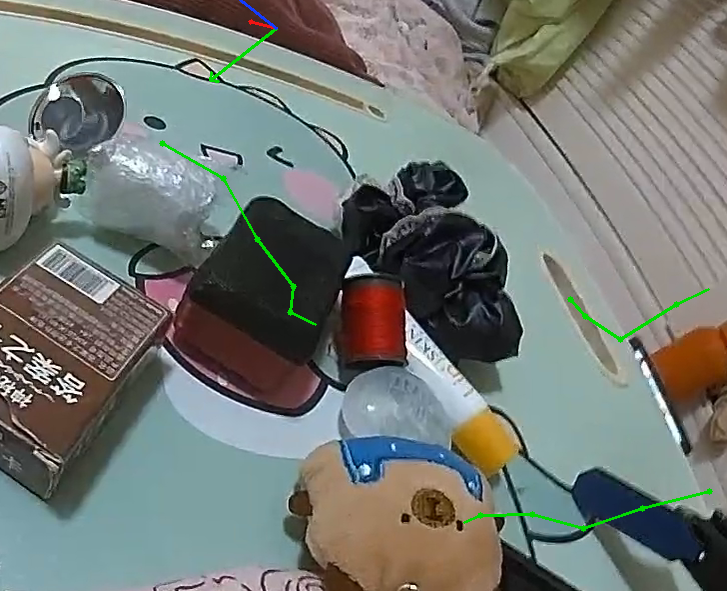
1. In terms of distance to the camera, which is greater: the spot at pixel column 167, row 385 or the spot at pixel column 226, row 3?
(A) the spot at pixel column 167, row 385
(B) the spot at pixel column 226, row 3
B
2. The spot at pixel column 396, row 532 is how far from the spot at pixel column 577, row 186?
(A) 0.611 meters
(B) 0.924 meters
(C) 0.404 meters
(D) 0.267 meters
B
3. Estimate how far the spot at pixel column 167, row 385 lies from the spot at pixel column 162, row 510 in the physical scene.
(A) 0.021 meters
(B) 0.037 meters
B
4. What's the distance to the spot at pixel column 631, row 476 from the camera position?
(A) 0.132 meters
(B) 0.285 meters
B
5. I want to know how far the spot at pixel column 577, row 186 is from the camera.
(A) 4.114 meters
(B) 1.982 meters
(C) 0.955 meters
C
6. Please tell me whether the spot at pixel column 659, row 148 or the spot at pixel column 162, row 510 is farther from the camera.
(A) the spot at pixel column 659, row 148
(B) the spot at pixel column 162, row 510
A
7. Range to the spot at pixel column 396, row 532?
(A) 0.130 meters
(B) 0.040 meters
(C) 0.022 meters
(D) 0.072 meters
A
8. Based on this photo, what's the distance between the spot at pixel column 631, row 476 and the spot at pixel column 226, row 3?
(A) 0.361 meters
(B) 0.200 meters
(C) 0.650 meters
A
